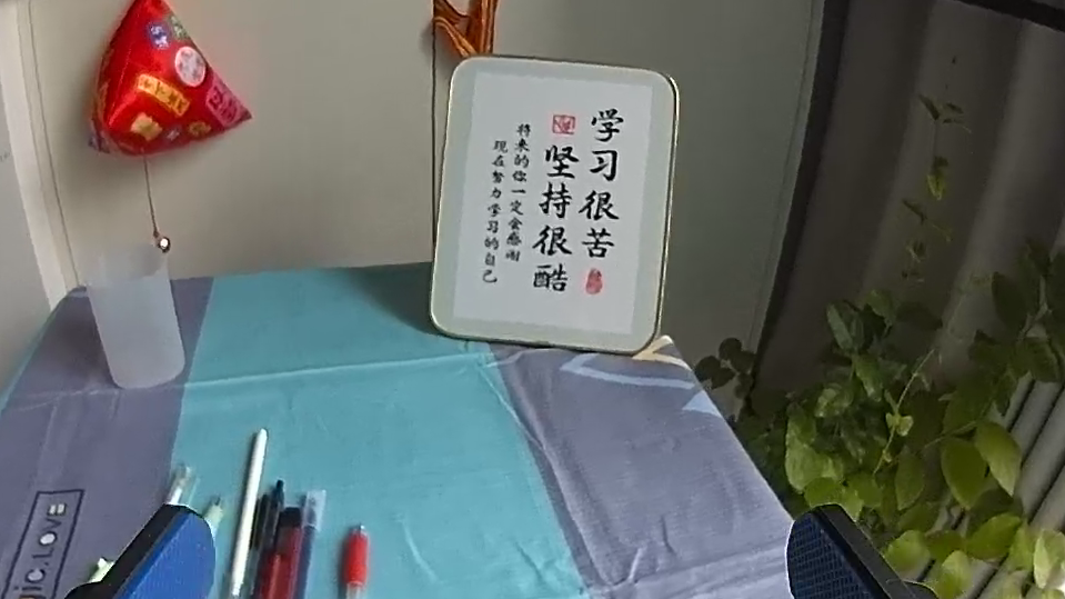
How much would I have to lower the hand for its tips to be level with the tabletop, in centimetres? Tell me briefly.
The drop is 22.0 centimetres.
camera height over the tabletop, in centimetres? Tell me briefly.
It's 31.7 centimetres up.
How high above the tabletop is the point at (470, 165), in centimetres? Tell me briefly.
It's 13.3 centimetres up.
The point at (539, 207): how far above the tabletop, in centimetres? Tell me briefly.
It's 10.6 centimetres up.
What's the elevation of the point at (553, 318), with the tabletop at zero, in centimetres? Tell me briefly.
It's 2.5 centimetres up.
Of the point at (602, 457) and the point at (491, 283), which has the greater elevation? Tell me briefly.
The point at (491, 283) is higher.
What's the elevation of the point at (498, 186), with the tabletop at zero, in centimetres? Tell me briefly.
It's 11.9 centimetres up.
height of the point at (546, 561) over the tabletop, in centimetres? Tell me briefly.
Its height is 0.0 centimetres.
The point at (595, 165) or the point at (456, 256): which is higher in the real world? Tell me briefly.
It's the point at (595, 165).
